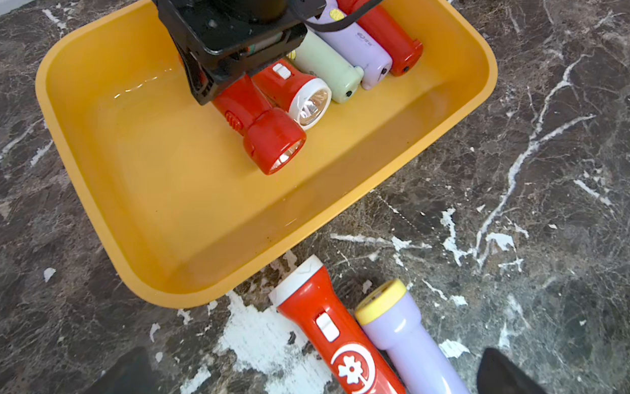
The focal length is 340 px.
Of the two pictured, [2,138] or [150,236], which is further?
[2,138]

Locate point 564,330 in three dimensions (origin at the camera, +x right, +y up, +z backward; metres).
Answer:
(0.214, -0.106, -0.299)

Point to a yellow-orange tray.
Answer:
[164,184]

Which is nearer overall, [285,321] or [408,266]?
[285,321]

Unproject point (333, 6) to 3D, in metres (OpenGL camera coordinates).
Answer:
(0.020, 0.188, -0.345)

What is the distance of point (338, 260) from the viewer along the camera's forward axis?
30.6cm

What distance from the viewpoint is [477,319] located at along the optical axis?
297 millimetres

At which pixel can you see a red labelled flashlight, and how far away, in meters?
(338,343), 0.251 meters

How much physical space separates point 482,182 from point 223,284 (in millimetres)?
261

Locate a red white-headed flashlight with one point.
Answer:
[295,91]

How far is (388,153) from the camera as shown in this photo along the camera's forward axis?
336 mm

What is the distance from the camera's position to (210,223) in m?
0.305

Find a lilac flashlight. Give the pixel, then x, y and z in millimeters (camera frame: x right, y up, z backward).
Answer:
(426, 363), at (81, -112, -254)

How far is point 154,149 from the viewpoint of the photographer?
1.057 ft

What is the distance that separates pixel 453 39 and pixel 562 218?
7.67 inches

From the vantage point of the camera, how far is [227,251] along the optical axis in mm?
298

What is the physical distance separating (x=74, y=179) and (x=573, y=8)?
582 millimetres

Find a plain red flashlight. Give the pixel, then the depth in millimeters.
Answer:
(265, 134), 262 millimeters

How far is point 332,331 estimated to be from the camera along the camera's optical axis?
0.827 ft

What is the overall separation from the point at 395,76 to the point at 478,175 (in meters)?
0.130

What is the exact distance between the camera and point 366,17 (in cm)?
34.5

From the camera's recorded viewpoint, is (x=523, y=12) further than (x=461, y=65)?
Yes
